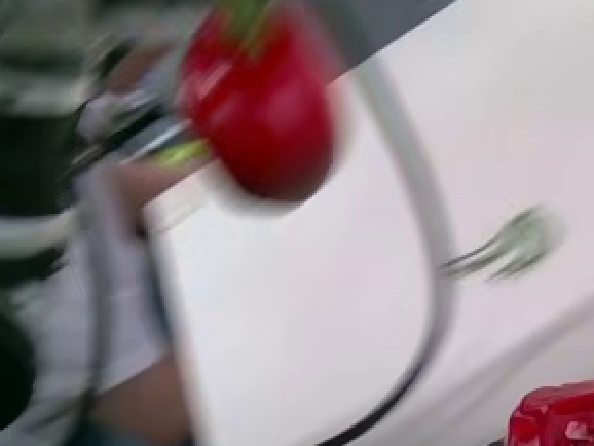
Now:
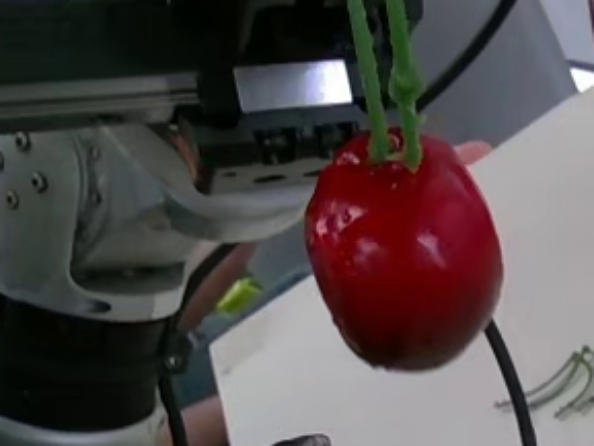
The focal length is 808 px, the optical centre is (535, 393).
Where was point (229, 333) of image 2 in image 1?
[171, 181]
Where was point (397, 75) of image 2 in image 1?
moved
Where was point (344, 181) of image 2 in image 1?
moved
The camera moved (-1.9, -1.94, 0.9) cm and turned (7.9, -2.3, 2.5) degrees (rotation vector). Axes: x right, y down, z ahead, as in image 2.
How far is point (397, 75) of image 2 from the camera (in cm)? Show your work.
In image 1: it moved, so can't triangulate
Depth by eye: about 9.5 cm
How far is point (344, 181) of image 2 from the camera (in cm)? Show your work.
In image 1: it moved, so can't triangulate
Depth by eye: about 10.6 cm
